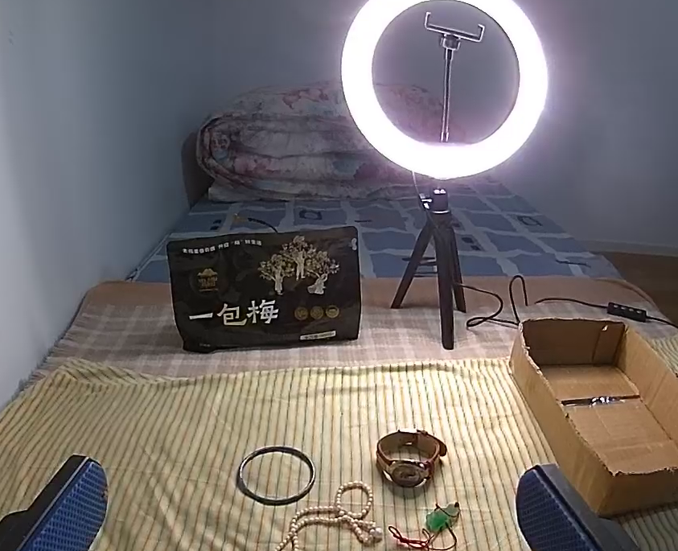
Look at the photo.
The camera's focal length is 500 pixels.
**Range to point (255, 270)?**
about 601 millimetres

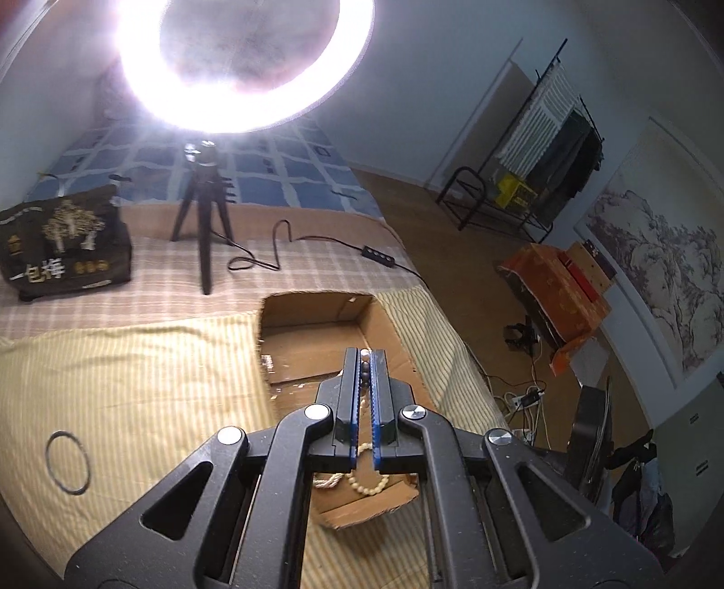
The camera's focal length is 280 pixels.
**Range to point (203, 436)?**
about 225 millimetres

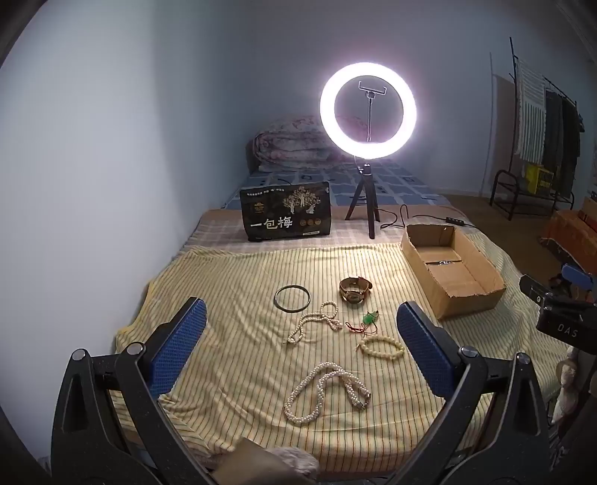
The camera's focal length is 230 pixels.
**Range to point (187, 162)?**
about 639 millimetres

